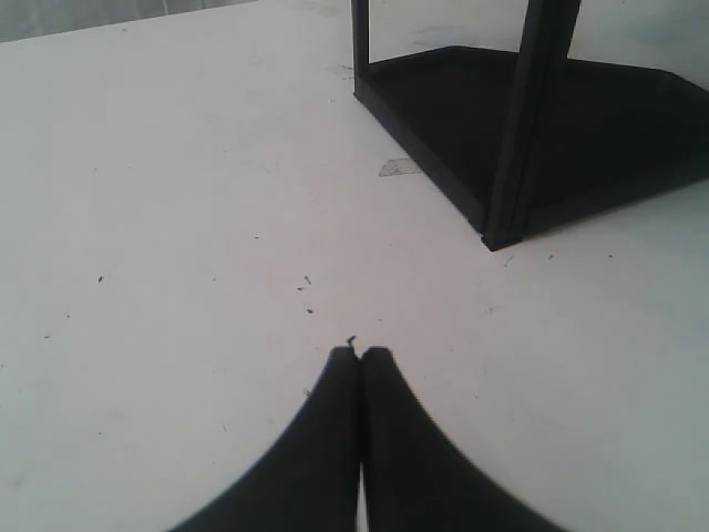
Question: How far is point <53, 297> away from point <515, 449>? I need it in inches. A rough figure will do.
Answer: approximately 11 in

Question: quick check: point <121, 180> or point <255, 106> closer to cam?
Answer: point <121, 180>

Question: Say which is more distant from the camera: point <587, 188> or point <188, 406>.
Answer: point <587, 188>

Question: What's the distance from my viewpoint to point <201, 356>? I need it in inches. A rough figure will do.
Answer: approximately 12 in

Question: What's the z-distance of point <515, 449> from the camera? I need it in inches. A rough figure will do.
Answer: approximately 10 in

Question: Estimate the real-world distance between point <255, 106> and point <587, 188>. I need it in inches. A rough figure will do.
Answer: approximately 13 in

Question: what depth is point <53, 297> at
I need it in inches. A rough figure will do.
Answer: approximately 14 in

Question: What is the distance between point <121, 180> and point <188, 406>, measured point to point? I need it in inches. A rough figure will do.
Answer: approximately 10 in

